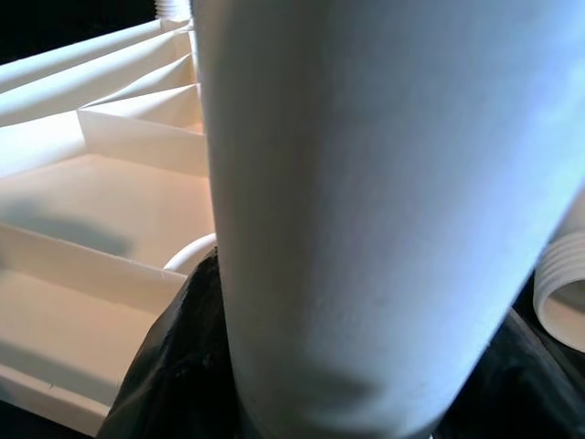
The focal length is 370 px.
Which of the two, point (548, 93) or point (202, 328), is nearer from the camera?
point (548, 93)

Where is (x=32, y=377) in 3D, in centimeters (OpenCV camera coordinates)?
(-8.5, 5.3, 11.8)

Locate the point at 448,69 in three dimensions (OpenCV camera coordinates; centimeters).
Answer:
(1.7, -1.6, 3.9)

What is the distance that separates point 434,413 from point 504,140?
0.043m

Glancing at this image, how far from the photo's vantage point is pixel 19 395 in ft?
0.384

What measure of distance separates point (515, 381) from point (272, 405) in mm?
37

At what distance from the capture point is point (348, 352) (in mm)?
50

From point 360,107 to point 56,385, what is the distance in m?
0.132

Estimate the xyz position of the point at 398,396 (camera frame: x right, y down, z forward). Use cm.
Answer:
(1.5, 2.6, 5.3)

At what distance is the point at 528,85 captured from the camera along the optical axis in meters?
0.040

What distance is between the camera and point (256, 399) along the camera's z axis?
0.190ft

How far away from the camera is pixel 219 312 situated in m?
0.064

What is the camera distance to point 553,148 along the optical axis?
0.045m

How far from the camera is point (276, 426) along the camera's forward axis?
5.8 centimetres

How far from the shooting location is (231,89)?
0.048 meters

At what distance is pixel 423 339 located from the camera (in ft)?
0.164

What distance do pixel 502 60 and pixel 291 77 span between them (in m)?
0.023

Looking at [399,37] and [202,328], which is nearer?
[399,37]
